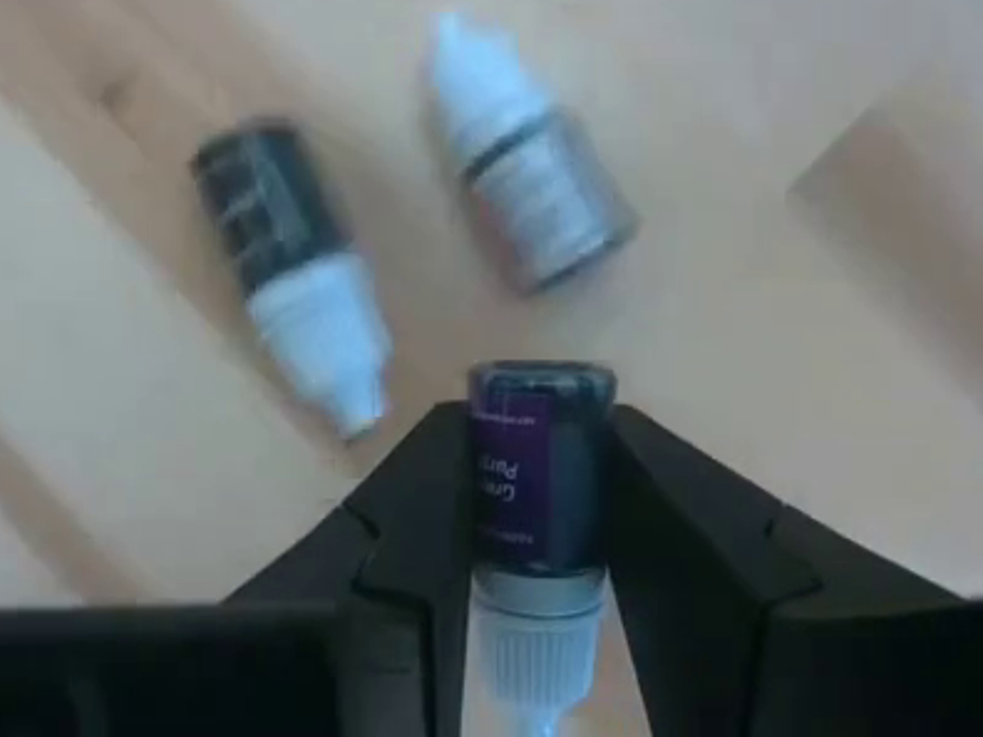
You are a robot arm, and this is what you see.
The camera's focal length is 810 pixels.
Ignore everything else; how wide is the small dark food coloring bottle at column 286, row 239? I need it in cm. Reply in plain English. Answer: The breadth of the small dark food coloring bottle at column 286, row 239 is about 1.8 cm.
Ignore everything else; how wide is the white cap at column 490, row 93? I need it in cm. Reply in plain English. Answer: The breadth of the white cap at column 490, row 93 is about 1.5 cm.
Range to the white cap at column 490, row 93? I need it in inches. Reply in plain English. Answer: From the viewpoint of this photo, the white cap at column 490, row 93 is 5.0 in away.
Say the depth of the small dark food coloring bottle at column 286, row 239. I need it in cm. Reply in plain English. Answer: The small dark food coloring bottle at column 286, row 239 has a depth from the camera of 12.0 cm.
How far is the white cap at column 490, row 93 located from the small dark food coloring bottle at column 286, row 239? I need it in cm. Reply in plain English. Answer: distance from the white cap at column 490, row 93 to the small dark food coloring bottle at column 286, row 239 is roughly 3.9 cm
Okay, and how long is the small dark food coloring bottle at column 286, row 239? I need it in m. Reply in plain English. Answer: The longest side of the small dark food coloring bottle at column 286, row 239 is approximately 0.049 m.
